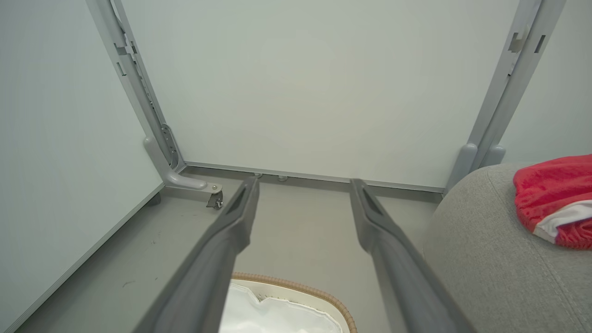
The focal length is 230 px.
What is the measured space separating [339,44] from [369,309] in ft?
1.872

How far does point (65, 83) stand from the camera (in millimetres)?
440

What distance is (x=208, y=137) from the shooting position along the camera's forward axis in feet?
2.392

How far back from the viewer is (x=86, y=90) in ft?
1.574

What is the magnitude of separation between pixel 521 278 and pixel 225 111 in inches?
26.73

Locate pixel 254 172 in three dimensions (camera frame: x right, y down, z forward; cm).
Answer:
(-14.2, 2.4, 77.4)

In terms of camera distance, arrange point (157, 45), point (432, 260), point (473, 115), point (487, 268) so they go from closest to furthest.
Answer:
point (487, 268) → point (432, 260) → point (473, 115) → point (157, 45)

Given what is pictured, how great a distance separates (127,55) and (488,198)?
2.733 ft

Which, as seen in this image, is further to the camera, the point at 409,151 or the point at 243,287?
the point at 409,151

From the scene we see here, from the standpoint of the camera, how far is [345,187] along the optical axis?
2.509ft

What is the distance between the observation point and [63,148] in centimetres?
45.0

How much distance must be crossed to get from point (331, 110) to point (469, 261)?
426mm

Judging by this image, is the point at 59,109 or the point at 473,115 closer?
the point at 59,109

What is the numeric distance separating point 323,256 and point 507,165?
40.9 cm

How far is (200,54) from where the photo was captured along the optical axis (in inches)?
22.84

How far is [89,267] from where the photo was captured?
1.850ft

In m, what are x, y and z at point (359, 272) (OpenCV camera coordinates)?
(0.147, 0.249, 0.523)

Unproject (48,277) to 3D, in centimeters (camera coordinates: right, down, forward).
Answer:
(-51.9, 23.3, 43.7)

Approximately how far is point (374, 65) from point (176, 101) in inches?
22.47

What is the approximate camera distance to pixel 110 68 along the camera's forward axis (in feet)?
1.719

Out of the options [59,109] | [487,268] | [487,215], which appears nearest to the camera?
[487,268]

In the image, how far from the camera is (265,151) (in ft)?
2.335

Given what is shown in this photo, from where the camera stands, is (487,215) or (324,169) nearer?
(487,215)
